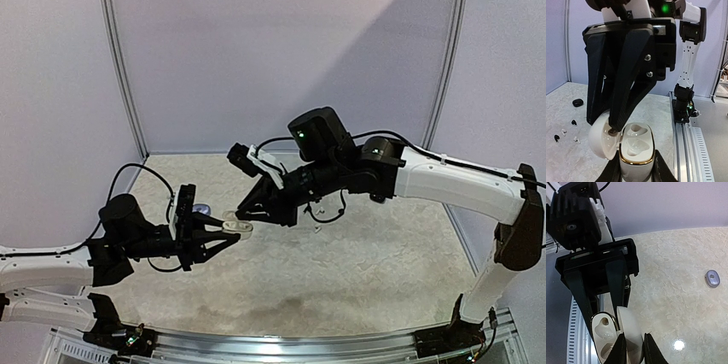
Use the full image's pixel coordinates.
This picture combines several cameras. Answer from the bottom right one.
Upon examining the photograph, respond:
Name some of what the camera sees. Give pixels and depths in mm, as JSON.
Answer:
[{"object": "white lid", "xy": [631, 328], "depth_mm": 91}, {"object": "silvery-grey case", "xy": [712, 278], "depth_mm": 385}]

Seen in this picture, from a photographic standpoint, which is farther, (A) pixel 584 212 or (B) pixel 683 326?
(B) pixel 683 326

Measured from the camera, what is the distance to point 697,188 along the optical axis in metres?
0.459

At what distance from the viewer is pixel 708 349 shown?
284 mm

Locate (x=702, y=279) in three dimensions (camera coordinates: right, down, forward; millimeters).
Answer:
(227, 25, 413)

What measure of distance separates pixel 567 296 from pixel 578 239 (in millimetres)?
420

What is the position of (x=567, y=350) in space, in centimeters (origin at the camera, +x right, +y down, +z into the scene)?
(-22.2, 24.9, 32.1)

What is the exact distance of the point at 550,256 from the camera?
0.590 meters

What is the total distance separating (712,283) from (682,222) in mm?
379

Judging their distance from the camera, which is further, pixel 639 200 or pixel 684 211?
pixel 684 211

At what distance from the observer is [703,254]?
47.6 centimetres

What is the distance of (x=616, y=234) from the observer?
0.643 meters

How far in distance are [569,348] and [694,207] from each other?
0.781 metres

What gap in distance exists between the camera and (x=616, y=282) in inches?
4.81

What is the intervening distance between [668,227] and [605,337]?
0.644 meters

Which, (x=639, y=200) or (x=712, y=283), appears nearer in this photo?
(x=712, y=283)

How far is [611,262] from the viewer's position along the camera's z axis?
129 mm

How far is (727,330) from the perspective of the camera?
0.300 meters
